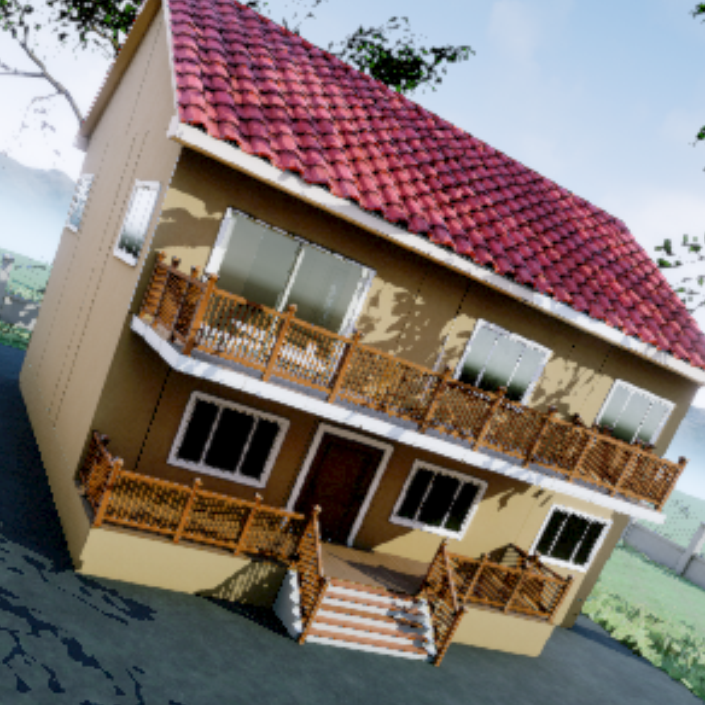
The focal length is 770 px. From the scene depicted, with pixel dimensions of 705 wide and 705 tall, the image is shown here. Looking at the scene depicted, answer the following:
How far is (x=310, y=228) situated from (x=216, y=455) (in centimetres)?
429

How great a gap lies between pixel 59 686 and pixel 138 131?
1125 cm

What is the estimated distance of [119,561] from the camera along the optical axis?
1130 centimetres

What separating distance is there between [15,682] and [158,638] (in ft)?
8.38

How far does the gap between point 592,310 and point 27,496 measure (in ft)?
37.7

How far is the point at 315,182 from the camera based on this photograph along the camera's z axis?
12946 millimetres

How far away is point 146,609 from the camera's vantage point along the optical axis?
1076 cm

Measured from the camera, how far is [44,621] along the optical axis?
30.3ft

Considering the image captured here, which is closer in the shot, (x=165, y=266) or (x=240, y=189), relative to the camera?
(x=165, y=266)

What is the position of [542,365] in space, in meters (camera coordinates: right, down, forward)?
(3.81, 0.39, 16.73)

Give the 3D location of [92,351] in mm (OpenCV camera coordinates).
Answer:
(-4844, -7, 14092)

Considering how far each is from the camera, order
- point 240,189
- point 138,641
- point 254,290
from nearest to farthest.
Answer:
point 138,641
point 240,189
point 254,290

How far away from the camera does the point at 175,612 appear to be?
11.1 metres

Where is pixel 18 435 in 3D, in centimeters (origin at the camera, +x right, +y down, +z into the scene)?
(-747, 183, 1640)

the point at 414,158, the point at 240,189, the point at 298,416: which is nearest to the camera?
the point at 240,189

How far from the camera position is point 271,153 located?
1261 cm

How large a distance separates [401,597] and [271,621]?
272cm

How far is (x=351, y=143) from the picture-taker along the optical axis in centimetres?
1496

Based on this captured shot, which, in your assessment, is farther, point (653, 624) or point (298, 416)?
point (653, 624)

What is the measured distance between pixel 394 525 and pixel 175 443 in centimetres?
521

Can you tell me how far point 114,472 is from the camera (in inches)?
435

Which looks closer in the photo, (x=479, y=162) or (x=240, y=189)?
(x=240, y=189)

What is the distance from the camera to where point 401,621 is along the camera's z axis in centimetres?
1340
